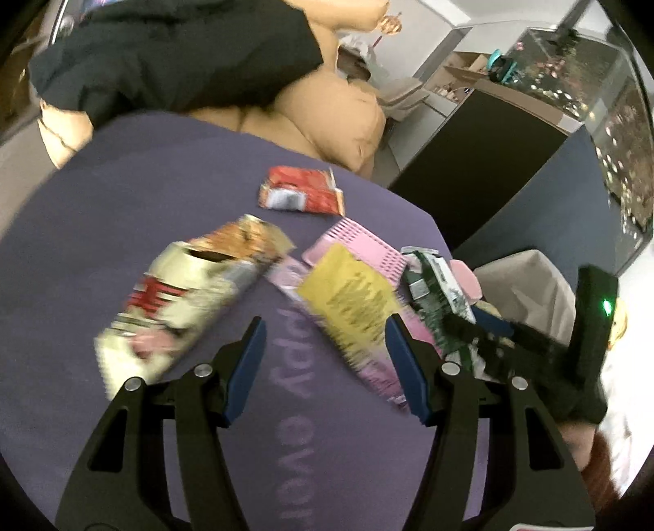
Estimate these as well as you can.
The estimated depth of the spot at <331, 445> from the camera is 124 mm.
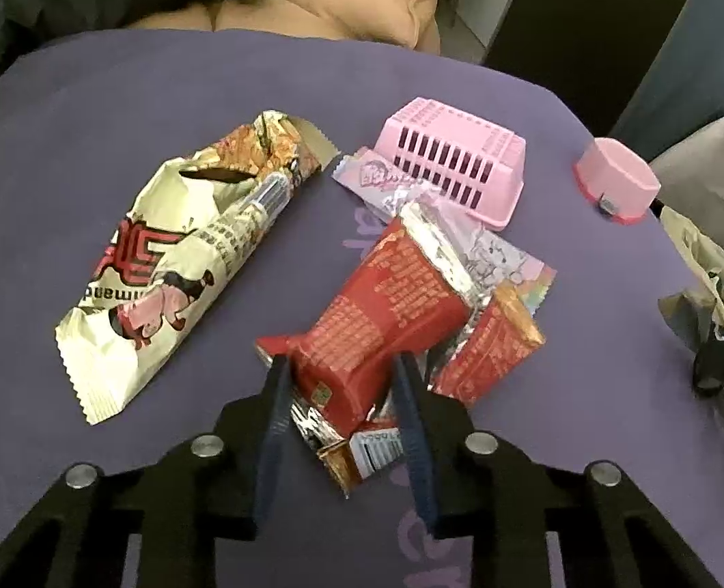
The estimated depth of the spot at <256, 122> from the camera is 180 mm.
